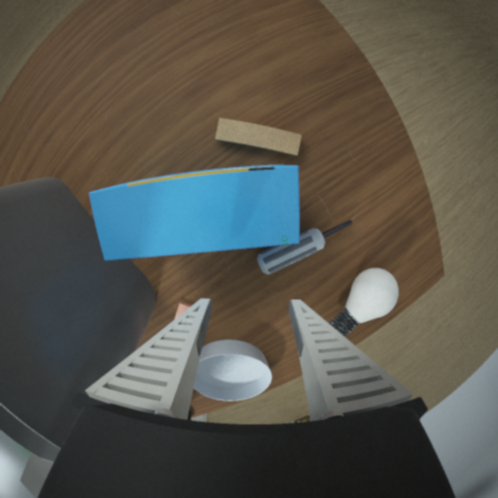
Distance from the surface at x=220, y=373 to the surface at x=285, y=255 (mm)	181 mm
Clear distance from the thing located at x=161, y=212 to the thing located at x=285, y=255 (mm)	24 mm
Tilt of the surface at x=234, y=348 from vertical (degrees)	9°
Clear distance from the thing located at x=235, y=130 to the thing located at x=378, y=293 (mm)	129 mm
